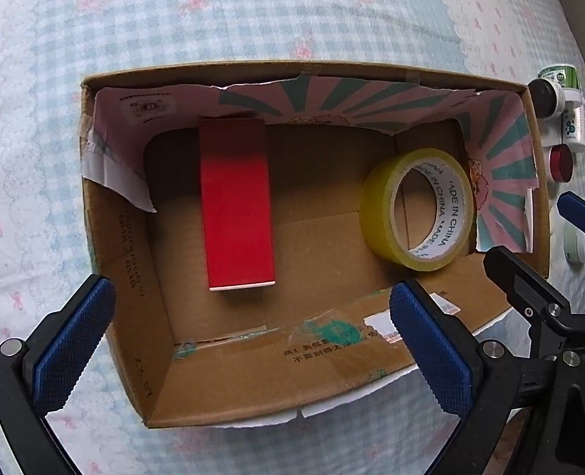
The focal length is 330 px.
Question: the depth at pixel 293,266? Give it in centimetres. A rough figure will do. Return JSON.
Answer: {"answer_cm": 25}

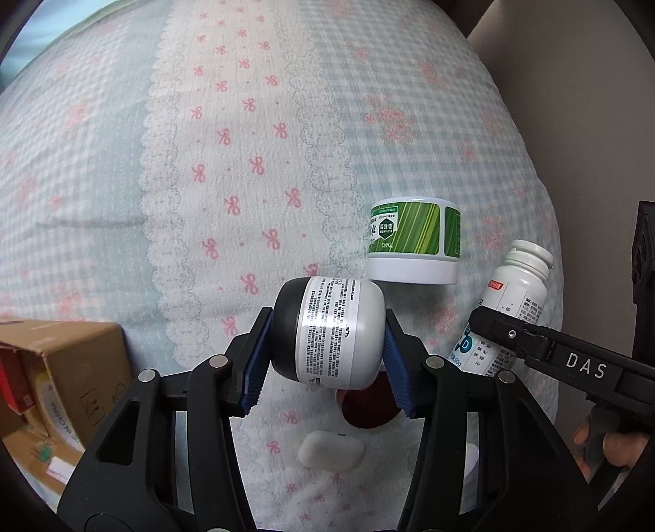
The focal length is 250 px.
Question: the depth at pixel 311,40? Give it in centimetres. A rough figure will do. Return JSON.
Answer: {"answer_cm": 21}

